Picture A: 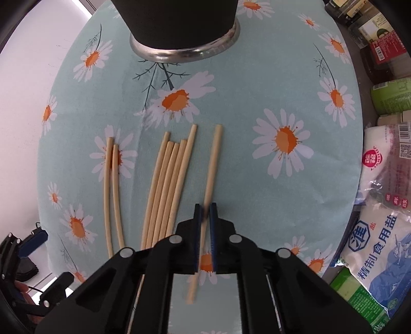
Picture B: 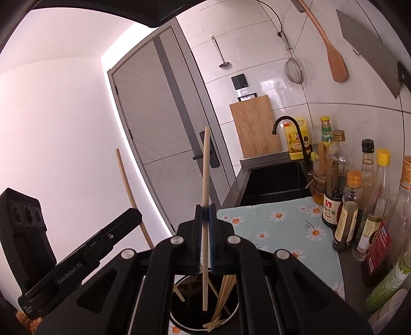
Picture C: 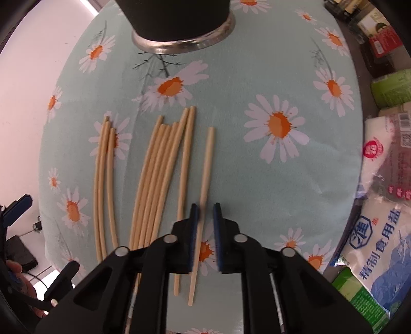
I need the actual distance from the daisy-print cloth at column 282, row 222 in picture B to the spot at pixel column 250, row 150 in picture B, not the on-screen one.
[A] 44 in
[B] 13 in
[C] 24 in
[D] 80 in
C
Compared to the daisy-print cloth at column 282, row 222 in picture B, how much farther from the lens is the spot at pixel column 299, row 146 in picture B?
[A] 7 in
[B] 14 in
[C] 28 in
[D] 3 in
B
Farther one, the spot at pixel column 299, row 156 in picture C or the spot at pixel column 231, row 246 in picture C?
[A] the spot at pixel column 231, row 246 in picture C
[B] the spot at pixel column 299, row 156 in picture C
B
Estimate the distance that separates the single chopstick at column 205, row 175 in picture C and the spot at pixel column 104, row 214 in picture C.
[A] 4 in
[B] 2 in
A
